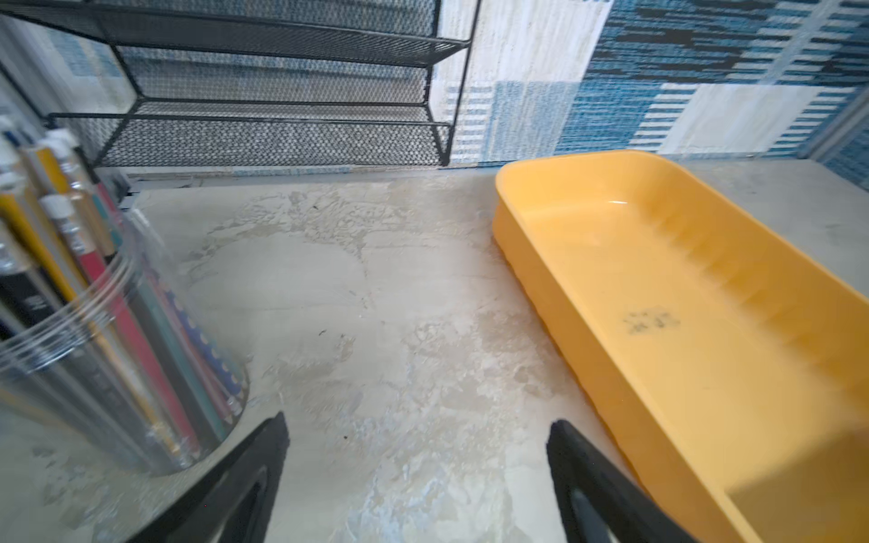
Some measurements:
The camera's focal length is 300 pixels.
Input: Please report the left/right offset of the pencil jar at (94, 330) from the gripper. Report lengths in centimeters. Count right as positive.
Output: -12.9
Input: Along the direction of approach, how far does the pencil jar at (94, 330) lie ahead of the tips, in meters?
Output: 0.033
